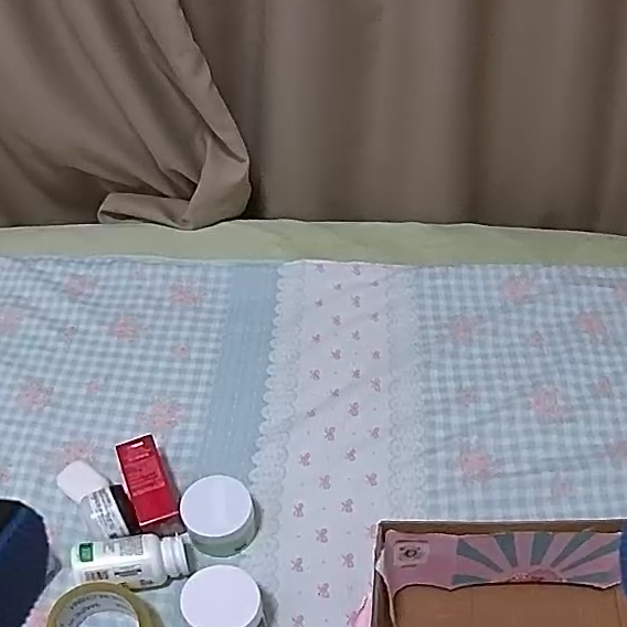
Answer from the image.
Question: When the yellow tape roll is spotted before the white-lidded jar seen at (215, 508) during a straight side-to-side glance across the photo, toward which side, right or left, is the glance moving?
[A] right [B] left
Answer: A

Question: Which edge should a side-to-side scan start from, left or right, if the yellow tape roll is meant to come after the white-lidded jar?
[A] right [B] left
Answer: A

